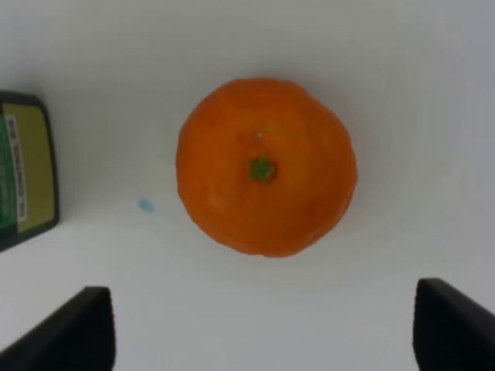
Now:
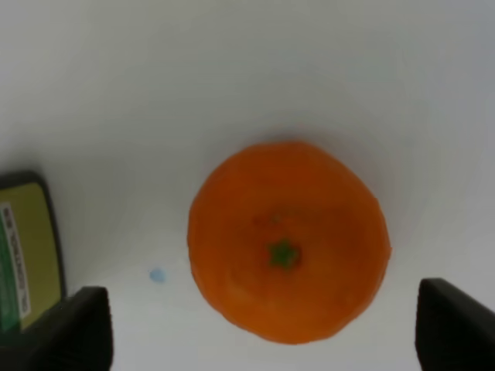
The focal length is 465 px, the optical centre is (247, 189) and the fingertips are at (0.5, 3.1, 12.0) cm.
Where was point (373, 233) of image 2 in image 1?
[343, 160]
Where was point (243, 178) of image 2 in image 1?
[229, 102]
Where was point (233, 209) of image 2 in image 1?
[219, 129]
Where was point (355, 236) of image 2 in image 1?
[326, 158]
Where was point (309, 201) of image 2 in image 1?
[288, 124]
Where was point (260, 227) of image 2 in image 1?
[243, 145]
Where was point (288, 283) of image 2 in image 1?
[266, 195]
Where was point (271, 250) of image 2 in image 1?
[252, 164]
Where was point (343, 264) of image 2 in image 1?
[315, 182]
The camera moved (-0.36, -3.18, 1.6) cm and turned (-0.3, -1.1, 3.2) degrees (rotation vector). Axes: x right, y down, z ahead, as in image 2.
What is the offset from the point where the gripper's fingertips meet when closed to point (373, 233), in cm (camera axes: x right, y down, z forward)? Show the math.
In image 1: (343, 160)
Lens distortion: small
Corrected for the turn = (343, 160) rotated by (0.3, 1.1, -3.2) degrees = (351, 152)
Parallax in y = 152 − 233 = -81 px
Pixels from centre = 152 − 189 = -37 px
Depth = (focal length × move down − pixels from centre × move ahead) ÷ parallax = (465 × (-3.18) − (-37) × 1.6) ÷ (-81) = (-1478.7 − (-59.2)) ÷ (-81) = -1419.5 ÷ (-81) = 17.5 cm
Right of the camera = (x − centre x) × depth ÷ focal length = (373 − 247) × 17.5 ÷ 465 = 4.7 cm
Down from the camera = (y − centre y) × depth ÷ focal length = (233 − 189) × 17.5 ÷ 465 = 1.7 cm
Offset = (right, down, depth) − fingertips = (4.7, 1.7, 17.5) − (0.5, 3.1, 12.0) = (4.2, -1.4, 5.5) cm
Between the fingers? no
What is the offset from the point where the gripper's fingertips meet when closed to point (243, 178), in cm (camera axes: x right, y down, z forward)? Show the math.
In image 1: (229, 102)
Lens distortion: small
Corrected for the turn = (229, 102) rotated by (0.3, 1.1, -3.2) degrees = (233, 100)
Parallax in y = 100 − 178 = -78 px
Pixels from centre = 100 − 189 = -89 px
Depth = (focal length × move down − pixels from centre × move ahead) ÷ parallax = (465 × (-3.18) − (-89) × 1.6) ÷ (-78) = (-1478.7 − (-142.4)) ÷ (-78) = -1336.3 ÷ (-78) = 17.1 cm
Right of the camera = (x − centre x) × depth ÷ focal length = (243 − 247) × 17.1 ÷ 465 = -0.1 cm
Down from the camera = (y − centre y) × depth ÷ focal length = (178 − 189) × 17.1 ÷ 465 = -0.4 cm
Offset = (right, down, depth) − fingertips = (-0.1, -0.4, 17.1) − (0.5, 3.1, 12.0) = (-0.6, -3.5, 5.1) cm
Between the fingers? no
